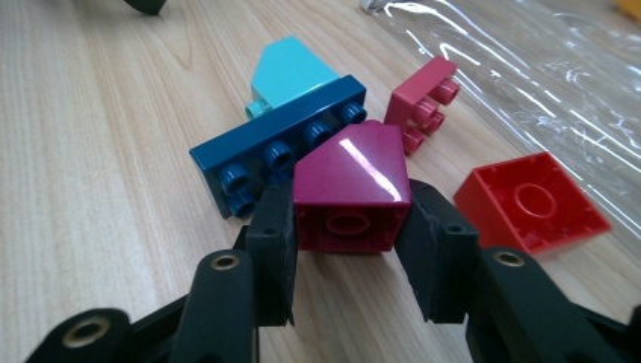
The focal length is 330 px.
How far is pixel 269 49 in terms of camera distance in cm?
12.7

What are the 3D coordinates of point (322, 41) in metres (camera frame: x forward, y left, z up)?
(0.183, -0.002, 0.078)

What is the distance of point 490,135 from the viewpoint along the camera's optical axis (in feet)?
0.49

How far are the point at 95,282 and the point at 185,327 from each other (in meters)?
0.08

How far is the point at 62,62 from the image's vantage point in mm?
163

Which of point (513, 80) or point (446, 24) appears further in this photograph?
point (446, 24)

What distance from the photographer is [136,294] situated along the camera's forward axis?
0.10 metres

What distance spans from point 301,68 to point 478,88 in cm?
9.8

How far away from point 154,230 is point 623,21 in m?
0.29

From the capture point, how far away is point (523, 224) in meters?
0.10

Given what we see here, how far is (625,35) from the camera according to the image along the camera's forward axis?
0.648ft

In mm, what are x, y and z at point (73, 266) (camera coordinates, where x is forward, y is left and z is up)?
(108, 82, -28)

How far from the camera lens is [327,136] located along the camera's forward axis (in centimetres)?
11.1

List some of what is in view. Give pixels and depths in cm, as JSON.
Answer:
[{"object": "red square brick", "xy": [532, 200], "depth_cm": 11.0}, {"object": "glossy magenta sloped brick", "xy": [351, 188], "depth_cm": 7.9}, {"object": "pink brick", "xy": [422, 97], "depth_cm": 11.6}, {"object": "long dark-blue brick", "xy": [280, 148], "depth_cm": 10.4}, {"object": "turquoise sloped brick", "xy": [292, 71], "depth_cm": 12.0}]

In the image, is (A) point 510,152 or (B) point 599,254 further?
(A) point 510,152

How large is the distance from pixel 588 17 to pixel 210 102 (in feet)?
0.78

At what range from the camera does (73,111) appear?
0.15 metres

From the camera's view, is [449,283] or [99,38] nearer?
[449,283]
